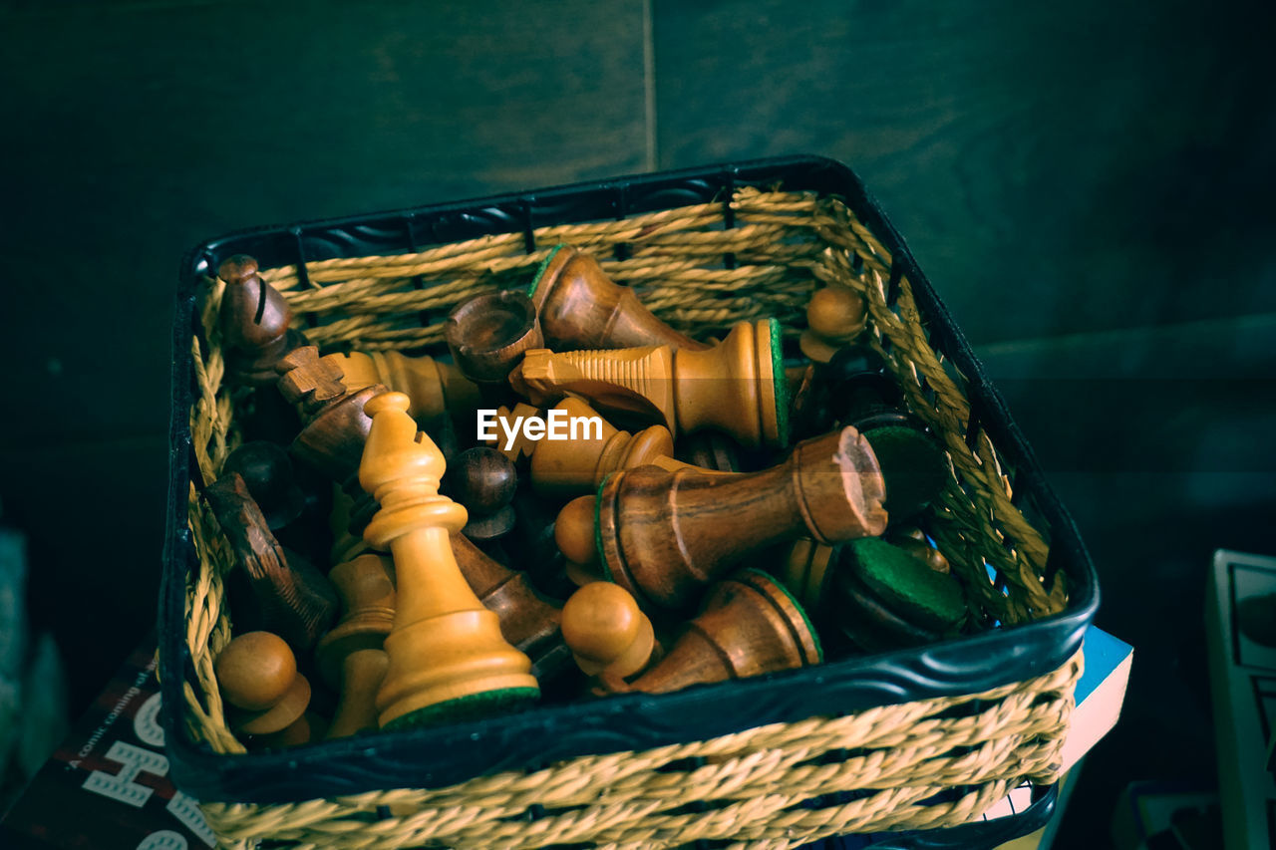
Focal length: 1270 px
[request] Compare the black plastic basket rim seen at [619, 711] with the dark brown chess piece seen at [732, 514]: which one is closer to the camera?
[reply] the black plastic basket rim
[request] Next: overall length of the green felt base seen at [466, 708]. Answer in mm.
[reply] 33mm
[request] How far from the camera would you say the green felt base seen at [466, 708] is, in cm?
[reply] 26cm
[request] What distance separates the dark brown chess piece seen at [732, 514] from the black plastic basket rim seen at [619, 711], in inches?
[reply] 3in
